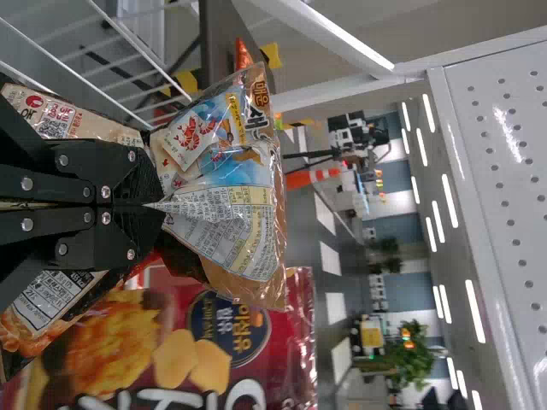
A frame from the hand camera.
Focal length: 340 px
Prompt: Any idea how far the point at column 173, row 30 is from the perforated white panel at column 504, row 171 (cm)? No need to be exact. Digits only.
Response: 231

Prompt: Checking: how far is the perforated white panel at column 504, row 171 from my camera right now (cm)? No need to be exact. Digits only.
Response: 30

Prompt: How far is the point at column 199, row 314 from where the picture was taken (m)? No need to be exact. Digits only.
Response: 0.27

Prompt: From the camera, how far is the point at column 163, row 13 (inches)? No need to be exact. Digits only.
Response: 84

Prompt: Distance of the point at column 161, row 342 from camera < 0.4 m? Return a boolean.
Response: True

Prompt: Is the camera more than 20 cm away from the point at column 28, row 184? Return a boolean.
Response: False

